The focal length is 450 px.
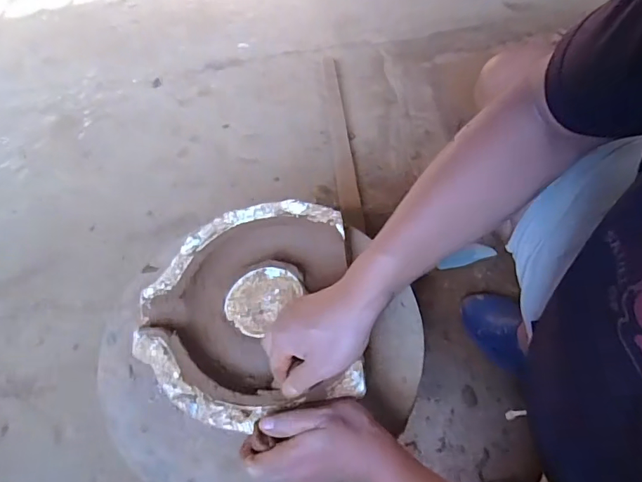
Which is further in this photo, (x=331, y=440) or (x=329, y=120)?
(x=329, y=120)

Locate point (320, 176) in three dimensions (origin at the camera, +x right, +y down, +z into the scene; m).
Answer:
(-0.001, -0.164, 1.161)

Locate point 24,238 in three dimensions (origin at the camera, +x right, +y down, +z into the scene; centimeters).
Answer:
(-72.0, -0.6, 110.2)

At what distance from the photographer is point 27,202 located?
120.4cm

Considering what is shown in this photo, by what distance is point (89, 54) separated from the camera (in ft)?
5.12

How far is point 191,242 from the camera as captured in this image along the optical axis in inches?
23.54

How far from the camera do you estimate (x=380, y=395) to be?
52.2 centimetres

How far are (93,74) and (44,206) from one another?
55.5 centimetres

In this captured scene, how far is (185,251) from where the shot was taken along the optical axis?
593 millimetres

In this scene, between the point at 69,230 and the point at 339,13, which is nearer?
the point at 69,230

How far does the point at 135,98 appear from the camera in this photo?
140.6 cm

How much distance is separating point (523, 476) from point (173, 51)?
154.3cm

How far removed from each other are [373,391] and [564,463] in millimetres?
202

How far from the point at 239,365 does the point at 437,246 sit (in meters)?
0.27

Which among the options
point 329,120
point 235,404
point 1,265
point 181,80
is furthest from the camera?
point 181,80

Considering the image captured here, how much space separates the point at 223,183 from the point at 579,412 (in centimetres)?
98.1

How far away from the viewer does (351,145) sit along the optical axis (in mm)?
1187

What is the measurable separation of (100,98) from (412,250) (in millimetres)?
1312

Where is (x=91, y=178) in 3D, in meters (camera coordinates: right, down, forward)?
(-0.594, -0.161, 1.177)

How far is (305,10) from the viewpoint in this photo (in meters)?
1.62

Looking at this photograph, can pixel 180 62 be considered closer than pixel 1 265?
No

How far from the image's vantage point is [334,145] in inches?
46.85

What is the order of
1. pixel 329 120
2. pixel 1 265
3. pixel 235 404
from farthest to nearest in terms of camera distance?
pixel 329 120 > pixel 1 265 > pixel 235 404
